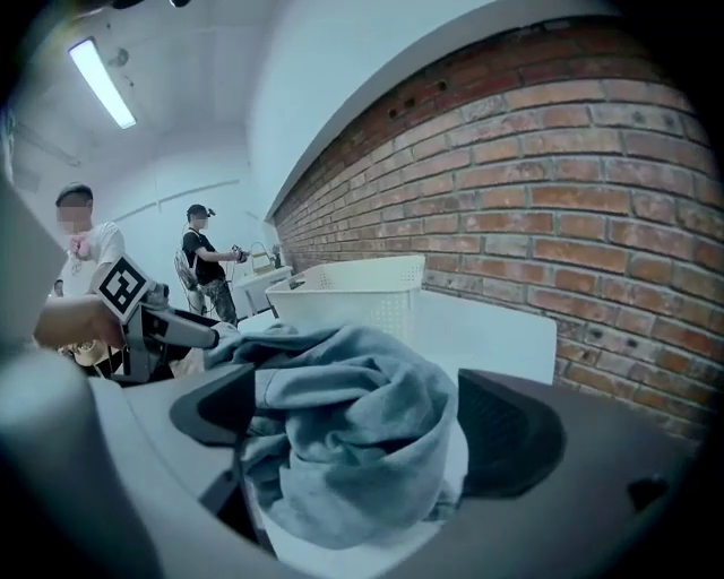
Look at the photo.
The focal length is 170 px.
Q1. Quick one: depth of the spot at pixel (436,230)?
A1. 0.48 meters.

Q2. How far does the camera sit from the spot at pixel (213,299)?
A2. 1.47 meters.

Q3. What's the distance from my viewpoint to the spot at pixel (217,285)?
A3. 1.46 meters.

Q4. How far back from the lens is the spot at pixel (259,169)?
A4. 1.52 meters.

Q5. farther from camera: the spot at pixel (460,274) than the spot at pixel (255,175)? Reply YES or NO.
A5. NO.

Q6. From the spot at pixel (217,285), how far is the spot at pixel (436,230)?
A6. 1.91 meters.

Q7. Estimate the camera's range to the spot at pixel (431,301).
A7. 0.50 meters.

